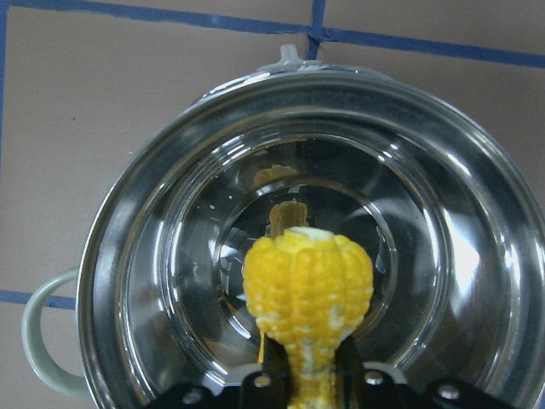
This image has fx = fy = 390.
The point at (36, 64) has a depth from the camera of 31 cm.
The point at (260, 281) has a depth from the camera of 13 cm.
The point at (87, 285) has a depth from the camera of 19 cm.
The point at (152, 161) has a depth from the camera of 19 cm.
